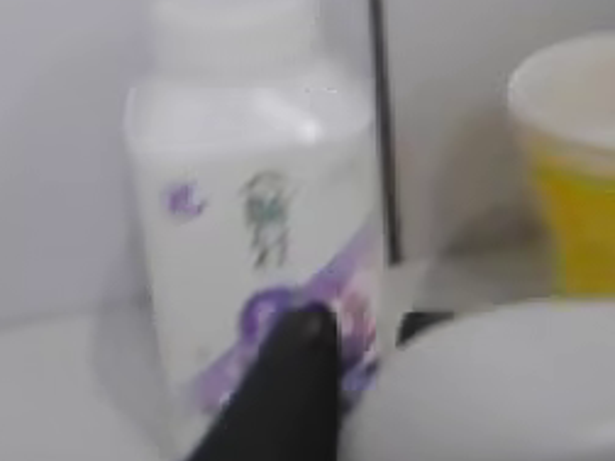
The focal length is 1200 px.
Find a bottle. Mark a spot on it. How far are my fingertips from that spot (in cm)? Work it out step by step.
Where the fingertips would meet: at (359, 392), depth ≈ 12.0 cm
Bottle: at (247, 128), depth ≈ 26.8 cm
Forward = object depth − fingertip depth = 26.8 − 12.0 = 14.8 cm
Right of the fingertips ≈ -2.2 cm
Down from the fingertips ≈ -2.0 cm
Distance = √(forward² + right² + down²) = √(14.8² + (-2.2)² + (-2.0)²) = 15.1 cm
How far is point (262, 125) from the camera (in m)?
0.269
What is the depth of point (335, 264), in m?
0.279
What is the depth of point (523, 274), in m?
0.386
